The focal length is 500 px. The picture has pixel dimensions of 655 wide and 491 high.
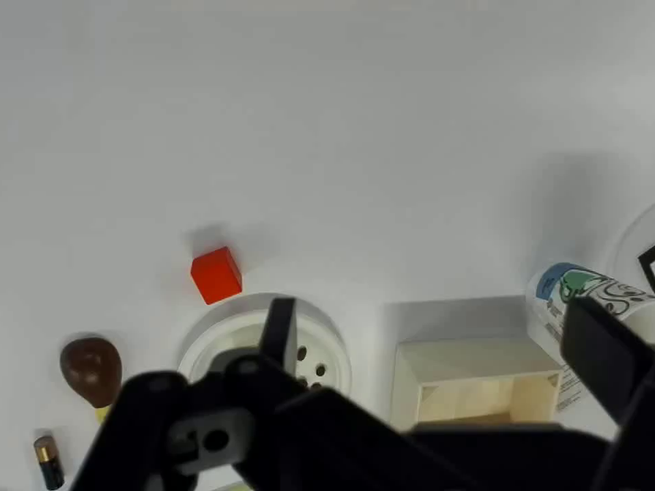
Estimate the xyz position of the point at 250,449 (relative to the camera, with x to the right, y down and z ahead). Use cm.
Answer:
(-1.8, 4.8, 11.7)

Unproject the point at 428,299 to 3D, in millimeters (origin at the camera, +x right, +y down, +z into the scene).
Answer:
(89, 48, 442)

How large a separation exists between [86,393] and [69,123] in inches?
8.25

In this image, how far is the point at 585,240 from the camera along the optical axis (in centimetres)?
44.4

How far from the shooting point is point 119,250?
385 mm

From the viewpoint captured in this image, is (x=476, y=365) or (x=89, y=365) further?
(x=476, y=365)

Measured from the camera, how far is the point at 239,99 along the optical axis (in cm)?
35.9

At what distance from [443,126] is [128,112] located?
23.1 centimetres

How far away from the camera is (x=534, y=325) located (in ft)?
1.534

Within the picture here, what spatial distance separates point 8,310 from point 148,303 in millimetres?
102

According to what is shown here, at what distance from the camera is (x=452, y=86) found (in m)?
0.378

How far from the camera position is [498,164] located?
1.331ft

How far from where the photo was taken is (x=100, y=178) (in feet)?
1.196

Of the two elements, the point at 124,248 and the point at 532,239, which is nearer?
the point at 124,248

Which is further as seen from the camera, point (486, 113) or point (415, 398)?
point (415, 398)

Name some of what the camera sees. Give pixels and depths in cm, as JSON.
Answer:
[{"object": "plate", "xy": [344, 371], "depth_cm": 44.2}]

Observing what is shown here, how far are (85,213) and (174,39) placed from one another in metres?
0.141

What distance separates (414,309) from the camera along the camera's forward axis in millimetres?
443
